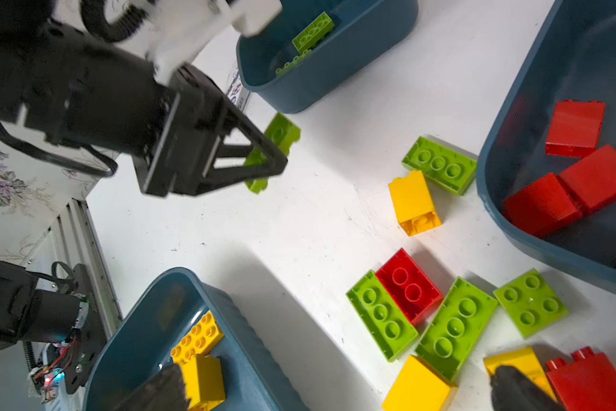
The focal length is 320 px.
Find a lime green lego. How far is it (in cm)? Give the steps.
Pixel: (528, 300)
Edge pixels: (510, 317), (550, 289)
Apparent span = √((550 − 510)² + (317 − 289)²) = 49 px
Real span ≈ 3.1 cm
Depth = focal length × real span ÷ apparent span = 320 × 3.1 ÷ 49 = 20.2 cm
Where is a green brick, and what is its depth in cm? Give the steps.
Pixel: (393, 333)
Edge pixels: (366, 326), (395, 304)
Apparent span = √((395 − 366)² + (326 − 304)²) = 36 px
Real span ≈ 3.0 cm
Depth = focal length × real span ÷ apparent span = 320 × 3.0 ÷ 36 = 26.7 cm
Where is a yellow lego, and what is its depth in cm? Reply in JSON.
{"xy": [421, 394], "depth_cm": 20.8}
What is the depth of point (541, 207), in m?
0.226
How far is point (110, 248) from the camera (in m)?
0.529
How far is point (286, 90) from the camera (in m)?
0.386
